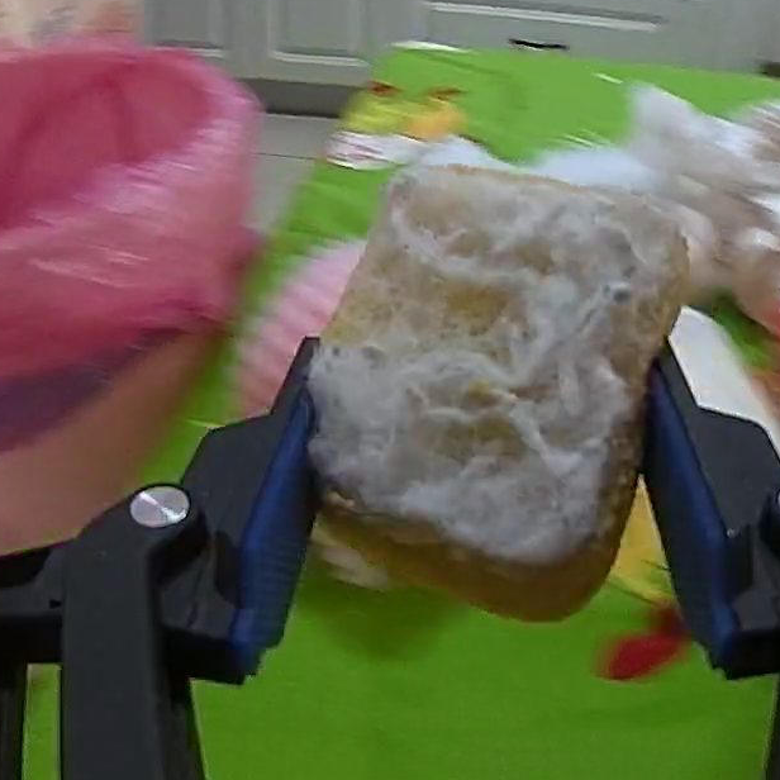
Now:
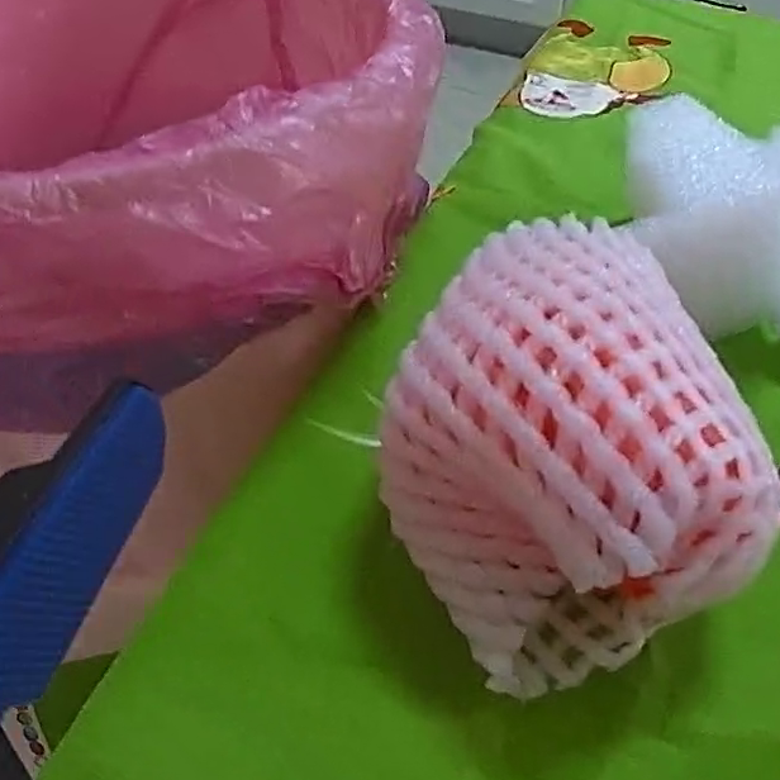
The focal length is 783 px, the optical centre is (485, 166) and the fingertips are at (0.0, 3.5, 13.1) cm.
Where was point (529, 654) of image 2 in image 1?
[379, 562]
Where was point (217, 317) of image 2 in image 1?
[108, 344]
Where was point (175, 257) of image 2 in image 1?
[74, 299]
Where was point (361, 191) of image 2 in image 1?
[203, 239]
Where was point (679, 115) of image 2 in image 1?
[455, 154]
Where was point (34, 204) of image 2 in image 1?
out of view
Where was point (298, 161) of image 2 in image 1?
[153, 217]
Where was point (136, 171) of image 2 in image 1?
[36, 237]
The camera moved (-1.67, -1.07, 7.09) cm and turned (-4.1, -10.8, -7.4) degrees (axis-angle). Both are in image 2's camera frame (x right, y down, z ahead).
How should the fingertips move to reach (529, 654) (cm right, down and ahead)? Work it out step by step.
In image 1: (379, 562)
Lens distortion: too large to triangulate
Depth by eye ≈ 13.8 cm
Right of the camera ≈ 0.9 cm
Down from the camera ≈ 10.0 cm
From the fingertips = (right, down, depth) - fingertips = (0.9, 10.0, 13.8) - (0.0, 3.5, 13.1) = (0.9, 6.5, 0.7) cm
Is that point where the fingertips would close? no
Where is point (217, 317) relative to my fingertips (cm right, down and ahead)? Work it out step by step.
In image 1: (108, 344)
Lens distortion: too large to triangulate
Depth by eye ≈ 19.3 cm
Right of the camera ≈ -7.0 cm
Down from the camera ≈ 3.9 cm
From the fingertips = (right, down, depth) - fingertips = (-7.0, 3.9, 19.3) - (0.0, 3.5, 13.1) = (-7.0, 0.4, 6.2) cm
Is that point where the fingertips would close? no
